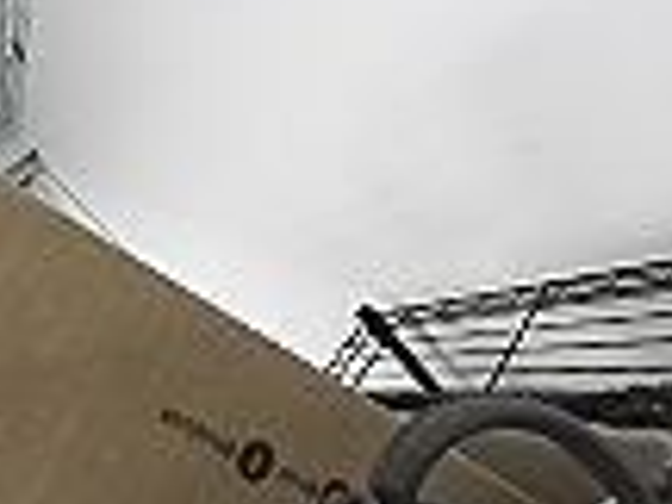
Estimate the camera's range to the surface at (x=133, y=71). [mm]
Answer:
880 mm.
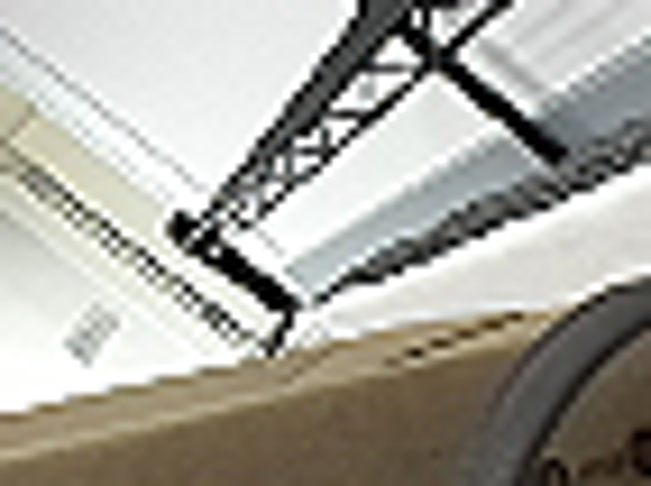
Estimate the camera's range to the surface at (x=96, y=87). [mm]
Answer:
1540 mm.
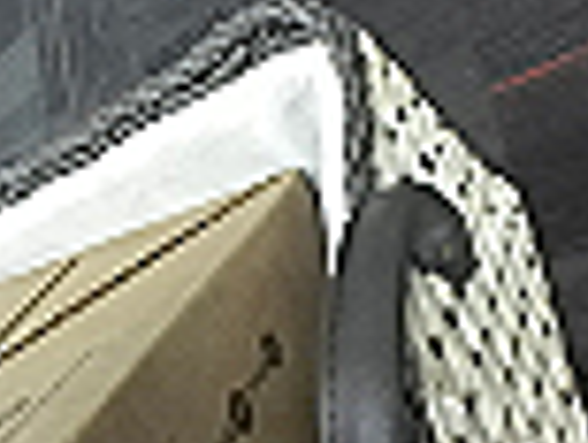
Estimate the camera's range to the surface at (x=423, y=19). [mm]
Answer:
957 mm.
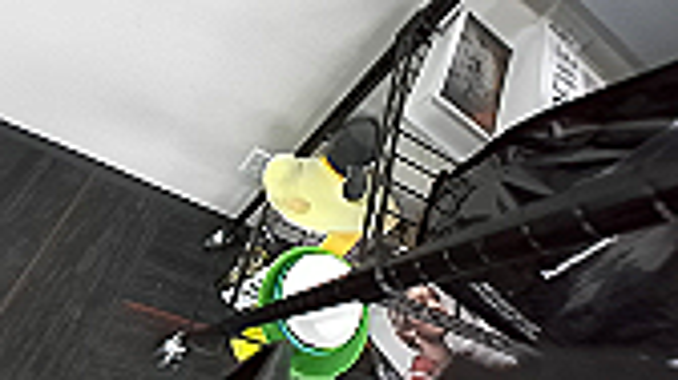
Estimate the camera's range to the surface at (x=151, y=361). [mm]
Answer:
997 mm.
